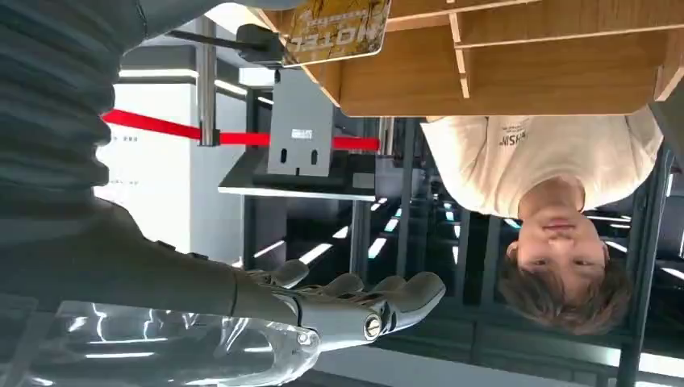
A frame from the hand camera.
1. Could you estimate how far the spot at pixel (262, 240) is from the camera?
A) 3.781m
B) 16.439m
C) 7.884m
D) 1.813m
A)
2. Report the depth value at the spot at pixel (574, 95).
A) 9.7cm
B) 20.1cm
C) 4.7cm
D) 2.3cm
B)
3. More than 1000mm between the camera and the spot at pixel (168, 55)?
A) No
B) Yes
B)
